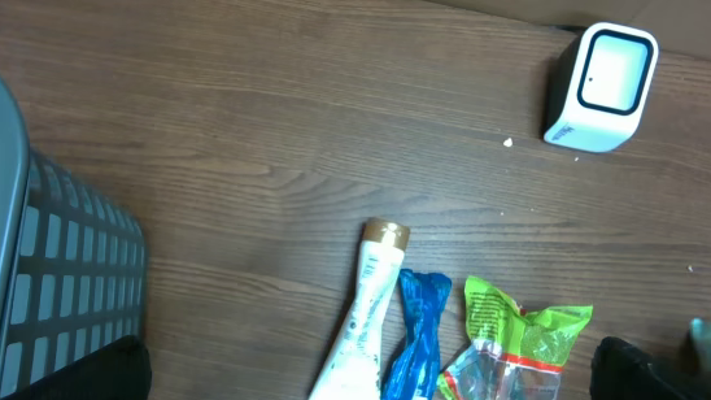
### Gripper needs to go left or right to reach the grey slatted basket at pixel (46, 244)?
left

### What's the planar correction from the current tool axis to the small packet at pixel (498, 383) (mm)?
right: 135 mm / down: 268 mm

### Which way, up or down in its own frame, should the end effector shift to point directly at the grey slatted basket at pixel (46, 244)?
down

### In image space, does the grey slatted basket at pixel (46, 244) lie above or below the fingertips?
above

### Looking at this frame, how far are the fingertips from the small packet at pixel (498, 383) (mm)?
approx. 379 mm

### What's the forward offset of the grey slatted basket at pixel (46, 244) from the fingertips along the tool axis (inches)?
approx. 5.5 in

